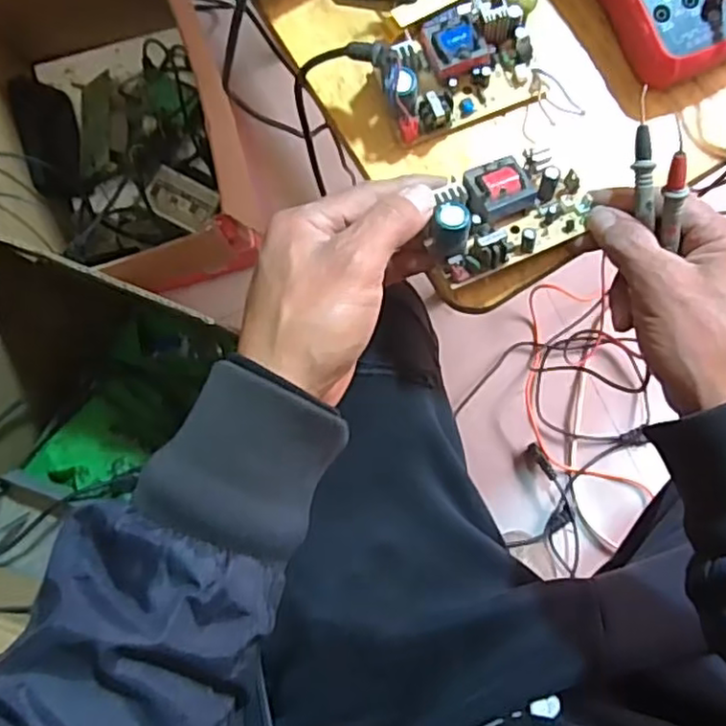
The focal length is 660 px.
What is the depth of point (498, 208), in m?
0.35
